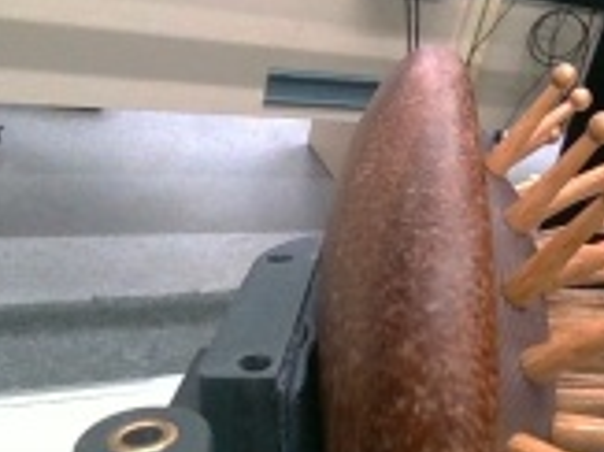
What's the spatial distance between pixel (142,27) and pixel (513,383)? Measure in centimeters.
126.4 cm
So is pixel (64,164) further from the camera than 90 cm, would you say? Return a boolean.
True
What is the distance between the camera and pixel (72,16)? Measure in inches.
48.9 in
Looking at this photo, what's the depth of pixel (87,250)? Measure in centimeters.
154.2 cm
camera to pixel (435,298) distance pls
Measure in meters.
0.074 m
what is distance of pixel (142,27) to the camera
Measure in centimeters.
128.3 cm
